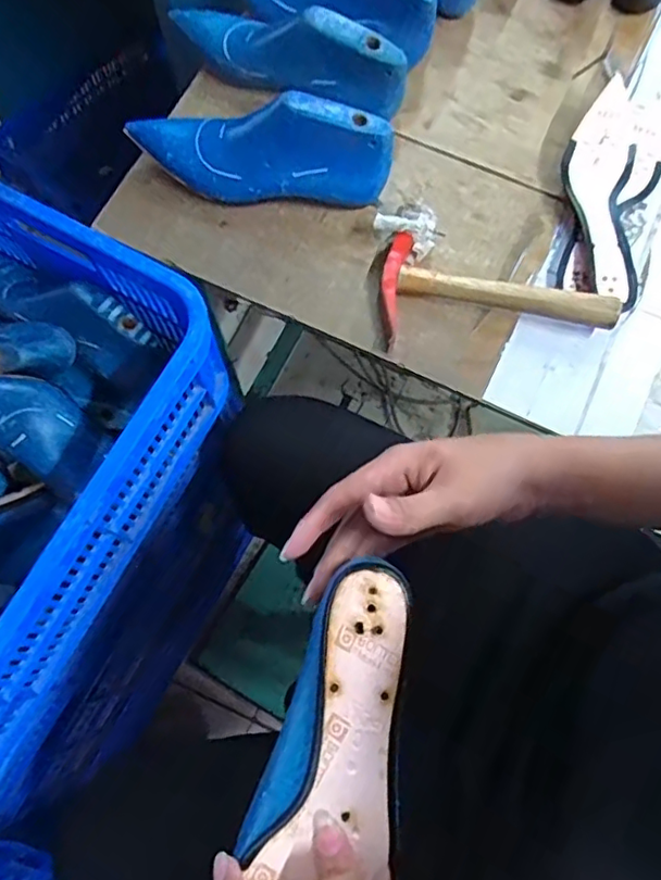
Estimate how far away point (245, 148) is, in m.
0.605
